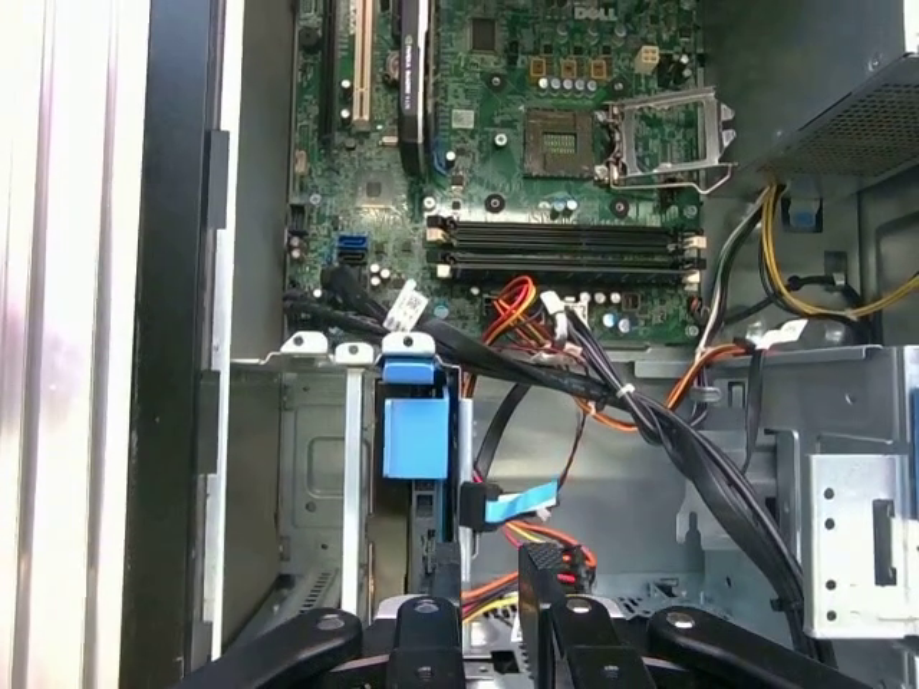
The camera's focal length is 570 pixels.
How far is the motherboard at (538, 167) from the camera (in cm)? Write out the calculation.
True span ~ 23.6 cm
Edge pixels: (291, 157), (699, 174)
Span in pixels = sqrt((699 - 291)**2 + (174 - 157)**2) = 408 px
Depth = focal length * true span / span in pixels = 570 * 23.6 / 408 = 33.0 cm
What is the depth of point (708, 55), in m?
0.349
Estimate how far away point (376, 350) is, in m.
0.190
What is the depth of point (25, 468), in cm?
33.4
